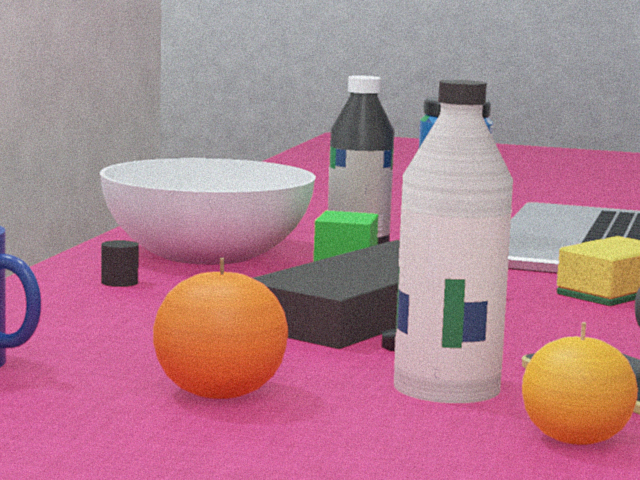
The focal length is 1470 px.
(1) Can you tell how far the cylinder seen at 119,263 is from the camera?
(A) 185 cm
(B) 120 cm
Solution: B
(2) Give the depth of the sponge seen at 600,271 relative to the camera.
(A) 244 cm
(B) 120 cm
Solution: B
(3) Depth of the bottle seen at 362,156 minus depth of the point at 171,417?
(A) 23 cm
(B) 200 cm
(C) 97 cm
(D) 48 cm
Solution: D
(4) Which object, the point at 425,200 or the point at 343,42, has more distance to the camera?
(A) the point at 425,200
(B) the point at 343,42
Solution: B
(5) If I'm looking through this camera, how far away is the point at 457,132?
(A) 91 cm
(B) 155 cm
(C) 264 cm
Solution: A
